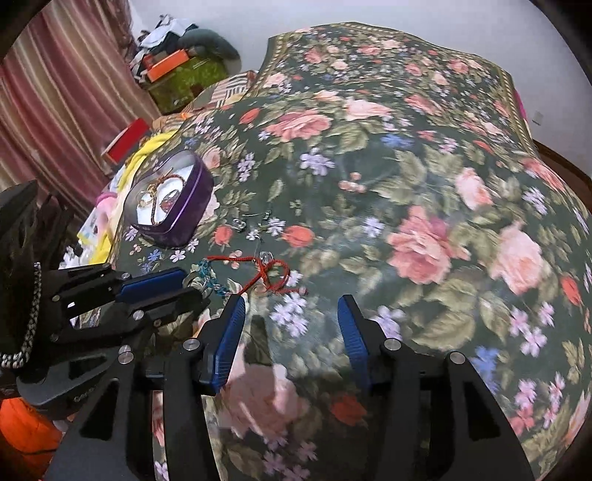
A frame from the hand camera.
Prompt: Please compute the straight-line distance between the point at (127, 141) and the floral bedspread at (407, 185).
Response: 1232 mm

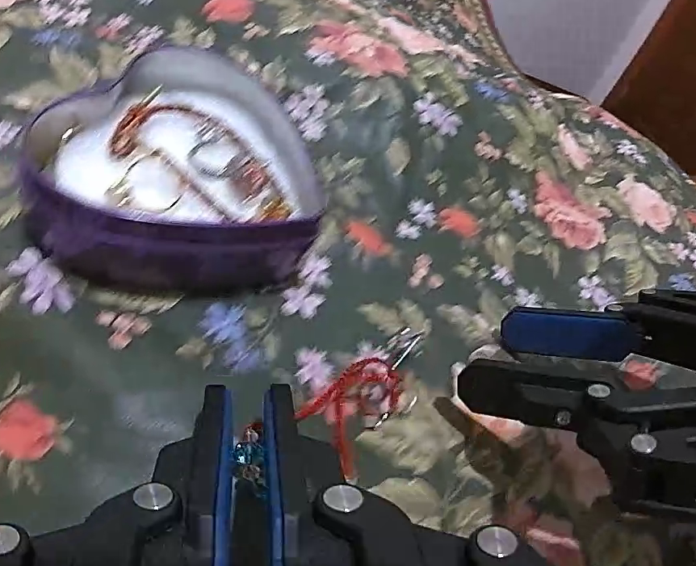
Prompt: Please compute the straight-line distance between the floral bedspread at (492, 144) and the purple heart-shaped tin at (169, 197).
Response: 196 mm

